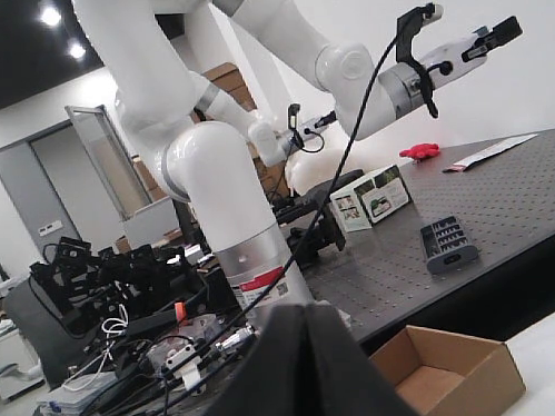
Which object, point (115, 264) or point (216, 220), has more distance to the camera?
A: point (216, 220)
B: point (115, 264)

B

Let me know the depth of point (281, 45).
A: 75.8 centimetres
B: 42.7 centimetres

A

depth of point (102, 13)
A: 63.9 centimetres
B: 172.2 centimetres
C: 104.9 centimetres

A

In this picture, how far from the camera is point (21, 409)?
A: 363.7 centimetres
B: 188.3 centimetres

A

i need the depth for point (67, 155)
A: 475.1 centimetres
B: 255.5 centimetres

A

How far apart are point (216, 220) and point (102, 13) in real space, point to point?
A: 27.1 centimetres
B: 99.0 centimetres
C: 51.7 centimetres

A

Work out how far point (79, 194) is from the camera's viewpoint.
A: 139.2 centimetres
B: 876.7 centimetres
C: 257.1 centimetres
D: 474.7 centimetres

D

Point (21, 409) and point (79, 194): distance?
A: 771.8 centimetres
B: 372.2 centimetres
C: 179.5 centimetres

C

